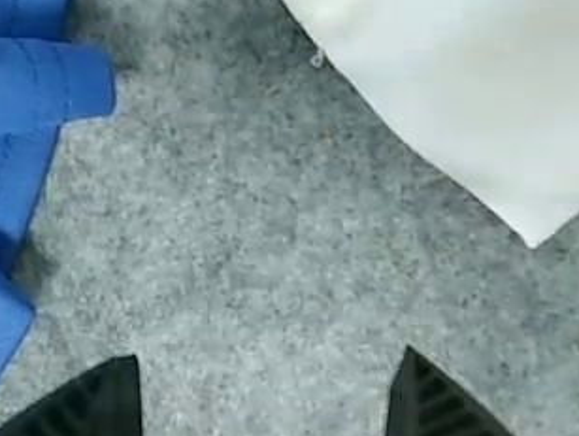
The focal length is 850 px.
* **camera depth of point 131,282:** 19.1 centimeters
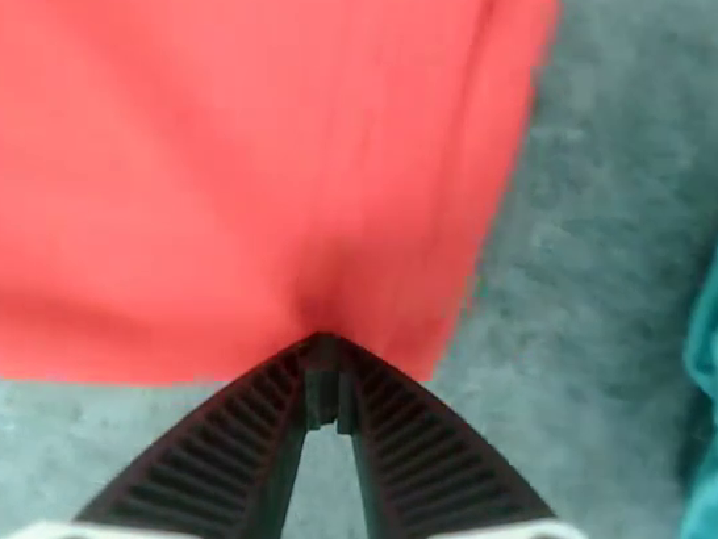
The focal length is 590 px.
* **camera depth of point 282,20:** 11.8 centimeters
